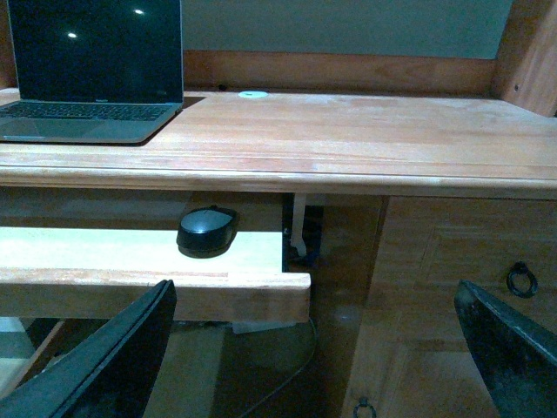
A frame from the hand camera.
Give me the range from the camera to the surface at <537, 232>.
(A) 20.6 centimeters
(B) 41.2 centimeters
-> (B) 41.2 centimeters
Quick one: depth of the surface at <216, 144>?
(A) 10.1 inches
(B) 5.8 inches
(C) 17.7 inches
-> (C) 17.7 inches
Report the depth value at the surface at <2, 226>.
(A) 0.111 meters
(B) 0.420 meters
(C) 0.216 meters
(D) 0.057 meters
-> (B) 0.420 meters
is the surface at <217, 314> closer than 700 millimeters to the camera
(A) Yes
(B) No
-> (A) Yes
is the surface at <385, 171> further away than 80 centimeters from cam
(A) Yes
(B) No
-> (B) No
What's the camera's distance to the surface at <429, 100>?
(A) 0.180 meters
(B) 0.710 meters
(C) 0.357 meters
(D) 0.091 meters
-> (B) 0.710 meters
